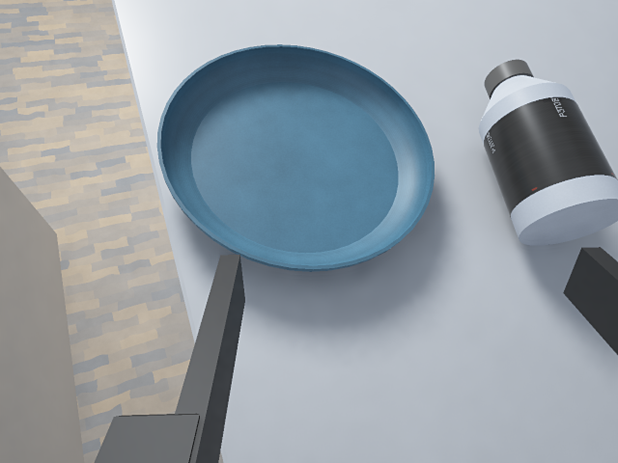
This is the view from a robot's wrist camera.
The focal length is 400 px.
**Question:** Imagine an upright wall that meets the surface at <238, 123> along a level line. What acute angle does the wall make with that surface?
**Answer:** 90°

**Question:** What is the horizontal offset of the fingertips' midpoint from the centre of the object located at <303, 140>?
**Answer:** 11 cm

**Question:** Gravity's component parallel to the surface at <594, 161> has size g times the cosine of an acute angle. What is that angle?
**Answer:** 88°

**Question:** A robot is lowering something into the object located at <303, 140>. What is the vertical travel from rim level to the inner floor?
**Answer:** 2 cm

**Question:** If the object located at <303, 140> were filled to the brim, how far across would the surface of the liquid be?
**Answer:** 16 cm

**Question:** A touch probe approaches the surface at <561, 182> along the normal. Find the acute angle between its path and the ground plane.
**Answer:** 49°

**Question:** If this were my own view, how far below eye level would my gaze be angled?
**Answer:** 61°

